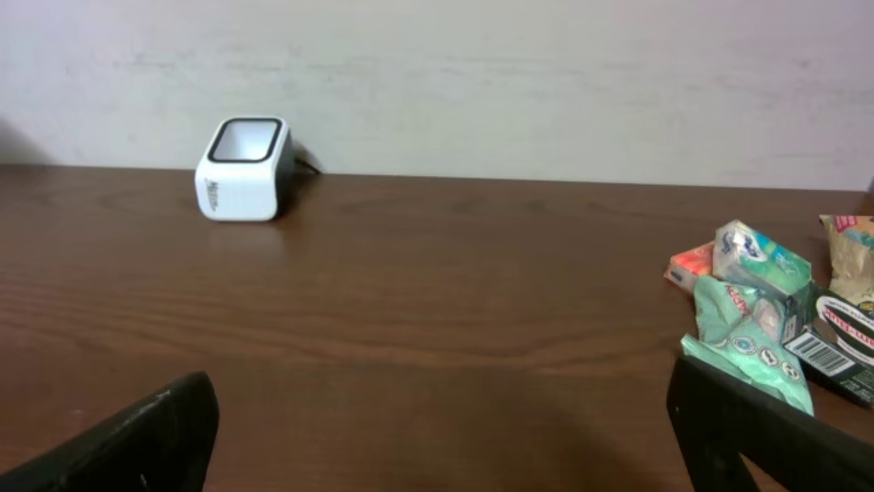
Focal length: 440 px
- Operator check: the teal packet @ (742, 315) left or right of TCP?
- Right.
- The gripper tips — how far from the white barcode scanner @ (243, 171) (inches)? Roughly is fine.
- 17 inches.
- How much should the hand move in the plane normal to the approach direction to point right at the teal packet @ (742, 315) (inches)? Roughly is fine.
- 9 inches right, 4 inches down.
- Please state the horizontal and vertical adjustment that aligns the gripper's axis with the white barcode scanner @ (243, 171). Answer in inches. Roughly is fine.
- 8 inches left, 2 inches down.
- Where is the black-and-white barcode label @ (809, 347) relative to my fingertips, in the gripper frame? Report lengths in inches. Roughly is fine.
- 9 inches right, 4 inches down, 6 inches forward.
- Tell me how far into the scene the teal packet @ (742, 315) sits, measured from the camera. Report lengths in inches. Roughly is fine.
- 12 inches.
